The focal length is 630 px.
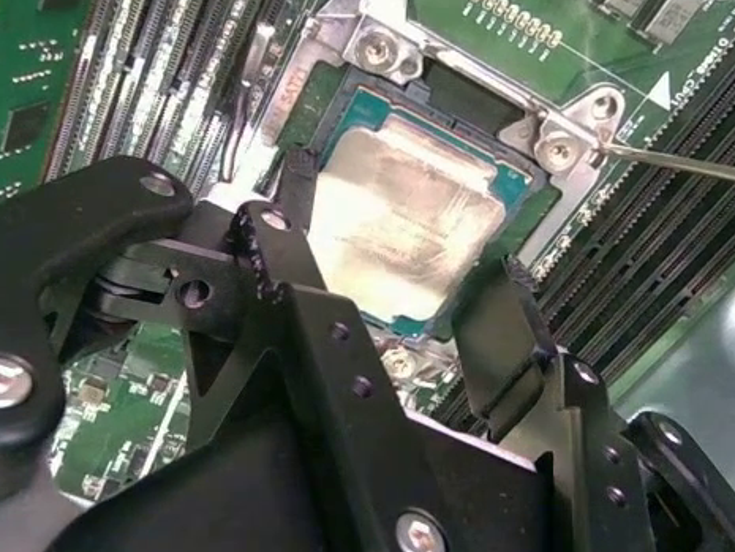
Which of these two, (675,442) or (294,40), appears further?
(294,40)

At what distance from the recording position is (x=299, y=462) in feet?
0.236

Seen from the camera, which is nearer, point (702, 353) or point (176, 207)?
point (176, 207)

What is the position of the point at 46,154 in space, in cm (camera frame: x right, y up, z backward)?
(-7.1, 2.7, -13.6)

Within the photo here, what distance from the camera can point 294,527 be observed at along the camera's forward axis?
0.064m

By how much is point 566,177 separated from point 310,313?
8.4 centimetres

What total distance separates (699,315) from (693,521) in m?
0.087

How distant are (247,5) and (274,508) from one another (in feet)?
0.331

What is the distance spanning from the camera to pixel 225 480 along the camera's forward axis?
6.5cm

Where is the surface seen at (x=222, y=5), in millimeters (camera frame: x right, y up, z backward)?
(-29, 55, -126)

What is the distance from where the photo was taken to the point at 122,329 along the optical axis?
0.316ft

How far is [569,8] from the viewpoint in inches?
5.04

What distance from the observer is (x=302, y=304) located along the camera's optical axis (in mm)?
87

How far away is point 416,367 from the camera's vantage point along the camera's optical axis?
0.175 m

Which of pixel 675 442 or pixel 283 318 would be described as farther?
pixel 675 442

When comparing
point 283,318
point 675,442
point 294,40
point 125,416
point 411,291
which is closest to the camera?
point 283,318

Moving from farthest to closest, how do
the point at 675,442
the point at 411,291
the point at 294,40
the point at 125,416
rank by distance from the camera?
the point at 125,416 > the point at 411,291 > the point at 294,40 > the point at 675,442

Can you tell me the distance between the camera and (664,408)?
17.3 cm

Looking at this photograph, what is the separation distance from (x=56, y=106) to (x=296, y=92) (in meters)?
0.050

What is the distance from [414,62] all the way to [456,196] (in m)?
0.031

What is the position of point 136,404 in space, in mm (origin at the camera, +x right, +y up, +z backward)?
(-69, -38, -187)

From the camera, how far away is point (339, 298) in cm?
9.3

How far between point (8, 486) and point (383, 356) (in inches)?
4.62
